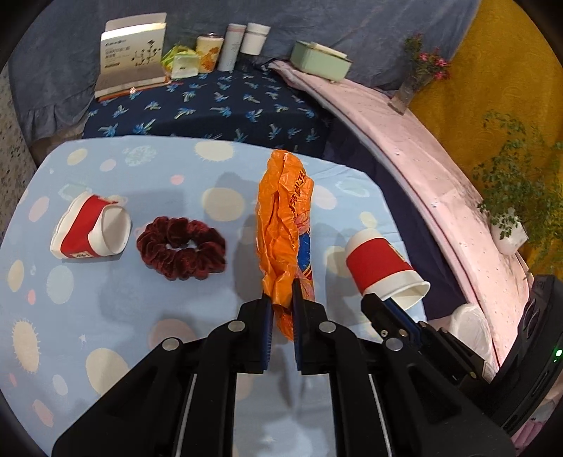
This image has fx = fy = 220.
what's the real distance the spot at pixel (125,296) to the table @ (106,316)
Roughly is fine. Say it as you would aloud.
three centimetres
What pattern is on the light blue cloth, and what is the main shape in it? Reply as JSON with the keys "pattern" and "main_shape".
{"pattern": "polka dots", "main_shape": "circle"}
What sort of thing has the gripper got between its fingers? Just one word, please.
Packet
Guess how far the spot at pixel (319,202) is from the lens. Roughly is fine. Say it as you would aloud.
thirty-two centimetres
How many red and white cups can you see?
Two cups
